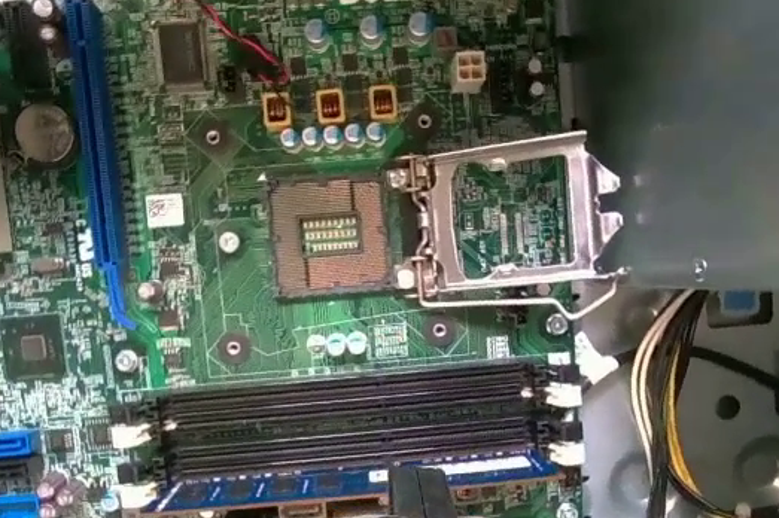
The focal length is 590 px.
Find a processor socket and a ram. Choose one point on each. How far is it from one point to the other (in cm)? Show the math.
Processor socket: at (331, 235), depth ≈ 21.1 cm
Ram: at (271, 485), depth ≈ 20.0 cm
Offset in the image plane ≈ 8.9 cm
Depth offset = 21.1 − 20.0 = 1.1 cm
Straight-line distance = √(offset in the image plane² + depth offset²) = √(8.9² + 1.1²) = 9.0 cm
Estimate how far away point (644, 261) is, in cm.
17.7
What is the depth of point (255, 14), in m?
0.204
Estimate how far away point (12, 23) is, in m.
0.198
